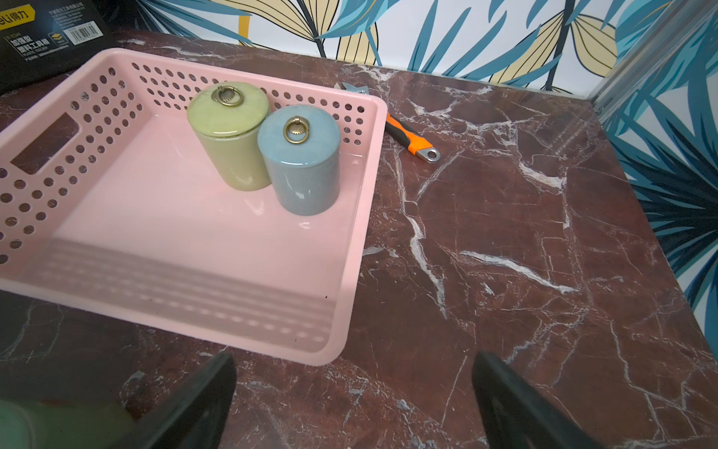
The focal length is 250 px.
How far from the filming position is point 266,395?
21.8 cm

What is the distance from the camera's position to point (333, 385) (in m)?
0.223

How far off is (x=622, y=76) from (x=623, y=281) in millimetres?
357

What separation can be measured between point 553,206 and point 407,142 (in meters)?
0.209

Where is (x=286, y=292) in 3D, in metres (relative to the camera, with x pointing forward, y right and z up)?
(0.257, -0.067, -0.068)

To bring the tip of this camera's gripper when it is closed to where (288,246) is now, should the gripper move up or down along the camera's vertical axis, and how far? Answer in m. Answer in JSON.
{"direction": "up", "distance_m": 0.024}

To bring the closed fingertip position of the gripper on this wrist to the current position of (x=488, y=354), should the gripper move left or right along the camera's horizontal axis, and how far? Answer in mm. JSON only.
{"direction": "right", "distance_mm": 47}

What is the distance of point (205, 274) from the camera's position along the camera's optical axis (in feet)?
0.858

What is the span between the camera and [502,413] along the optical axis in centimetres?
8.1

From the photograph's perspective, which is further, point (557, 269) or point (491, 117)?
point (491, 117)

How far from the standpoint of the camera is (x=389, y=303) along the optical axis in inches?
10.19

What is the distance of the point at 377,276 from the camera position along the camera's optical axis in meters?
0.272

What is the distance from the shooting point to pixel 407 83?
1.446 ft

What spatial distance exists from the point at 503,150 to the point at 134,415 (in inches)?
19.82

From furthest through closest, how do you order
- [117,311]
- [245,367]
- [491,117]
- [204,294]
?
[491,117]
[204,294]
[245,367]
[117,311]

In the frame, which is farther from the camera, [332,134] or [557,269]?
[557,269]

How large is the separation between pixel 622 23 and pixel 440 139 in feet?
1.123

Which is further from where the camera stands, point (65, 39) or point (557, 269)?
point (65, 39)

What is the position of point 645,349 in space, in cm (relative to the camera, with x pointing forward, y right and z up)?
(25.5, 29.7, -12.1)

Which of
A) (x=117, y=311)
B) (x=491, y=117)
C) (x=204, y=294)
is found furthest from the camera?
(x=491, y=117)

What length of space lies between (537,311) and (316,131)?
0.938 feet

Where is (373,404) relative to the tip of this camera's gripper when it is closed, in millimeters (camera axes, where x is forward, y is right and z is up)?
(123, 17, -97)

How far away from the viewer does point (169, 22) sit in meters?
0.481

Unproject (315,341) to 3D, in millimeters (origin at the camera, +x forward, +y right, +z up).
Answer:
(237, -35, -105)

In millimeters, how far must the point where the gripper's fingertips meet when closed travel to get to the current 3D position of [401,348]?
164

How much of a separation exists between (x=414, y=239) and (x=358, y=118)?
15.1 centimetres

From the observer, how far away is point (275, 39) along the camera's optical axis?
48.4cm
